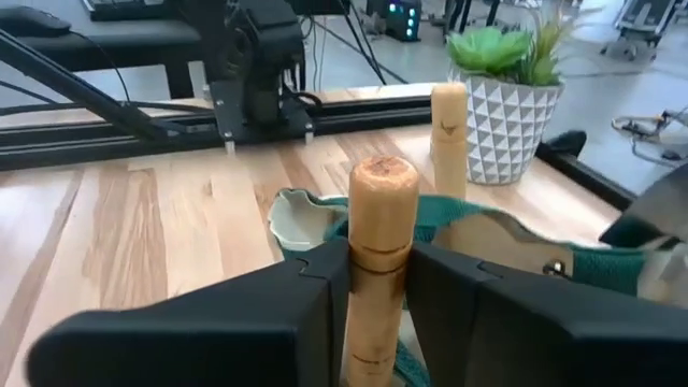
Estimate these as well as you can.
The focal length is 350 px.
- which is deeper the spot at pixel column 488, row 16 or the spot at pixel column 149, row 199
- The spot at pixel column 488, row 16
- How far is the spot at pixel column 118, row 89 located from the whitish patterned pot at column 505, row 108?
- Roughly 62.6 centimeters
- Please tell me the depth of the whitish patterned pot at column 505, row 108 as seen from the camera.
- Roughly 37.5 centimeters
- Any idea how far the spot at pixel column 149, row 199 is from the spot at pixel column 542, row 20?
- Roughly 48.4 centimeters
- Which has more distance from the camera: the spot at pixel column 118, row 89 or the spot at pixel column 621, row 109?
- The spot at pixel column 621, row 109
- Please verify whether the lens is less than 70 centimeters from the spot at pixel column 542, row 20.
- Yes
